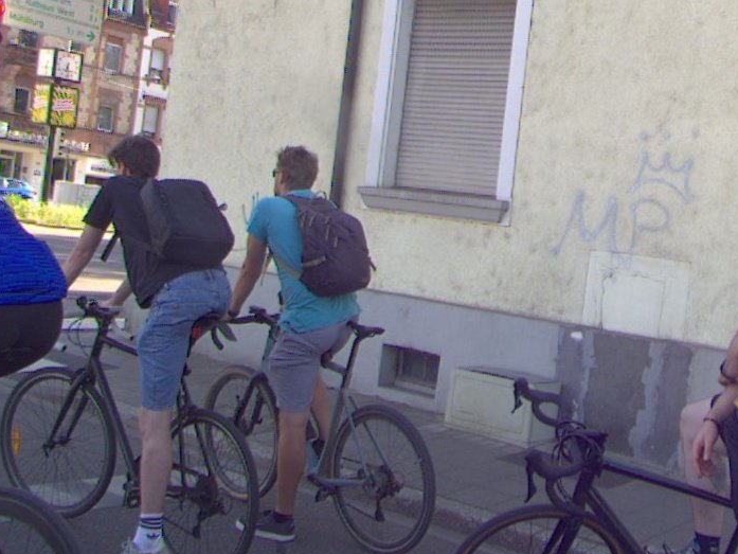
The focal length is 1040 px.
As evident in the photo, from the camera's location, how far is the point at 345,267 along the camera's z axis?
5070mm

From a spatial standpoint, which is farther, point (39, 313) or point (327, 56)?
point (327, 56)

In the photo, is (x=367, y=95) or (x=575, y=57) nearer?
(x=575, y=57)

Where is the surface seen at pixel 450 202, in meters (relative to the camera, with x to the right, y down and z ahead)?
(0.65, -0.57, 8.30)

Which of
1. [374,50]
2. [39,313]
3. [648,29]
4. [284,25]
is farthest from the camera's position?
[284,25]

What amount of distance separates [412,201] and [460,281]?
2.45ft

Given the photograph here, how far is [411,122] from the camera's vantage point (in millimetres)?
8986

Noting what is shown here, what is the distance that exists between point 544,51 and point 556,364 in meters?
2.31

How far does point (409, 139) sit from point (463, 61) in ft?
2.67

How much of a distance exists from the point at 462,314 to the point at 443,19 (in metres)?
2.43

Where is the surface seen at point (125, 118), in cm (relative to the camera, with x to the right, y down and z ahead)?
(-1490, -966, 6982)

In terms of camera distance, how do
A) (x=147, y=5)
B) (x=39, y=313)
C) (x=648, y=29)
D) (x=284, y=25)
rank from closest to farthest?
(x=39, y=313), (x=648, y=29), (x=284, y=25), (x=147, y=5)

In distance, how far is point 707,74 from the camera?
22.9 feet

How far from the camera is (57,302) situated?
3.13 m

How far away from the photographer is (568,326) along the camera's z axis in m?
7.61

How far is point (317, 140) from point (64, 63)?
28.3 m

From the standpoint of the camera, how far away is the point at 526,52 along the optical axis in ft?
26.2

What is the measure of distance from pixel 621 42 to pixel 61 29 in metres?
6.47

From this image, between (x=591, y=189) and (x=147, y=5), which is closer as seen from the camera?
(x=591, y=189)

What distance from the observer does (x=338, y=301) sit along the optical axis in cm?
521

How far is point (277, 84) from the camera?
9.88 metres

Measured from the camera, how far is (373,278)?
16.9 ft

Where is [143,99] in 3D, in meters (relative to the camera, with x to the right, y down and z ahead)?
(-14.03, -10.98, 70.59)
